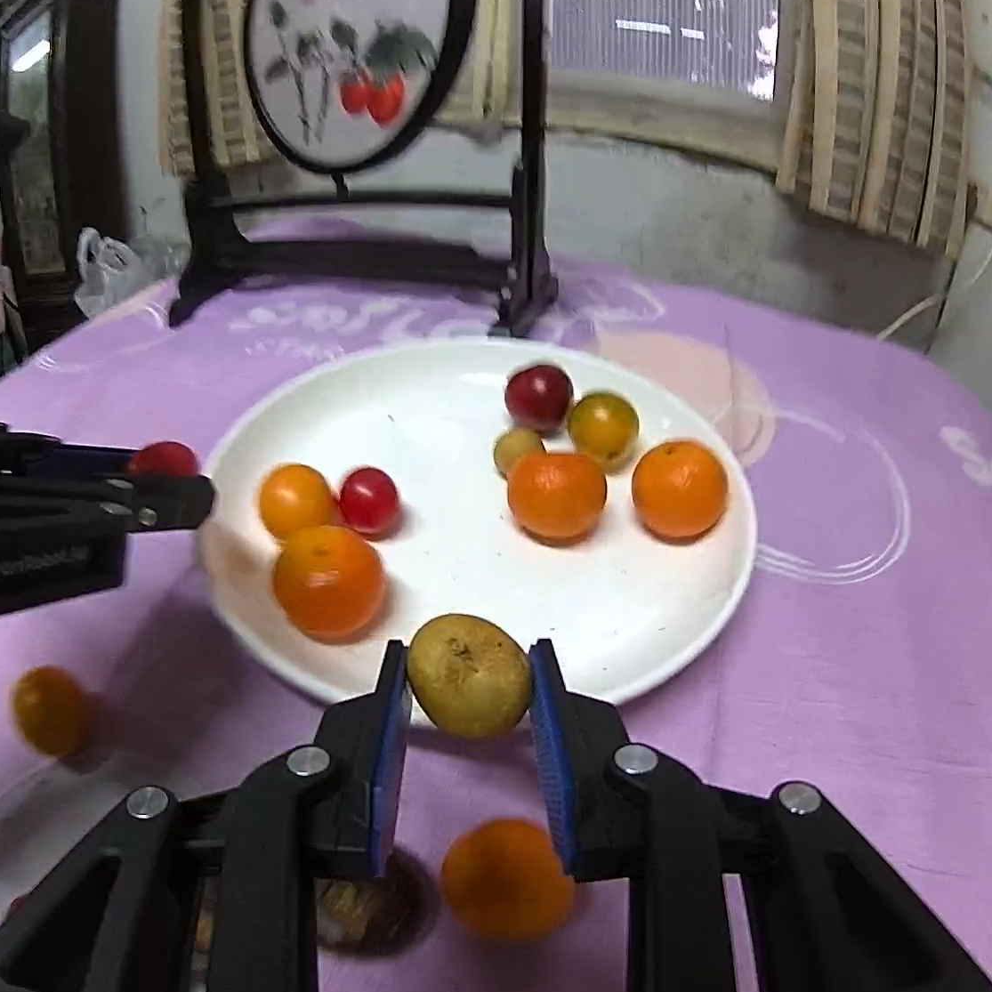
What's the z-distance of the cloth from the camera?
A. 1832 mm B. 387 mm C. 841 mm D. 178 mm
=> D.
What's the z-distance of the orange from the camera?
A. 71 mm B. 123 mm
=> B.
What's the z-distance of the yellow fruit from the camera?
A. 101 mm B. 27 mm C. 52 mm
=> A.
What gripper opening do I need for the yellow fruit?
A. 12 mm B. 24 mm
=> B.
